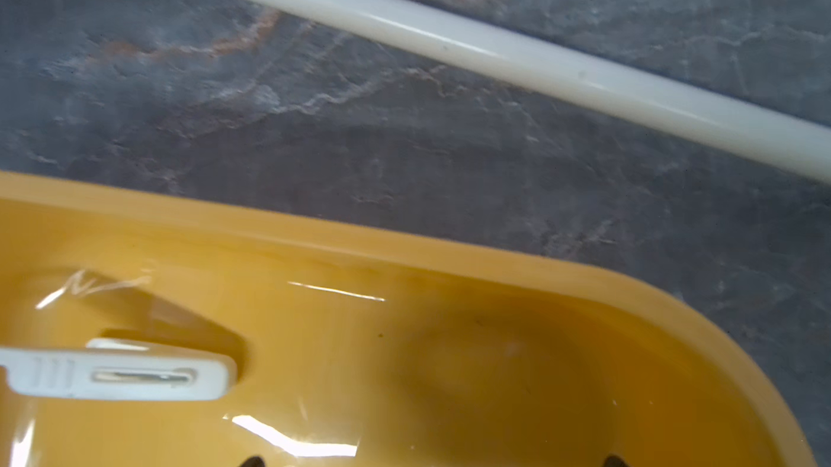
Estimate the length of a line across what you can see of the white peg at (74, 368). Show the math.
Real size ≈ 1.6 cm
Opposite edges: (74, 399), (75, 350)
Apparent size = √((75 - 74)² + (399 - 350)²) = 49 px
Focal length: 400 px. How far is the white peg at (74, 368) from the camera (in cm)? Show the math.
Distance = focal length × real size / apparent size = 400 × 1.6 / 49 = 13.1 cm
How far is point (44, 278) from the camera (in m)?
0.143
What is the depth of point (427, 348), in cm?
13.7
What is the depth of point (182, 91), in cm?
15.1
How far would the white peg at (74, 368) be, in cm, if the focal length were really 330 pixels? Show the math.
Distance = focal length × real size / apparent size = 330 × 1.6 / 49 = 10.8 cm
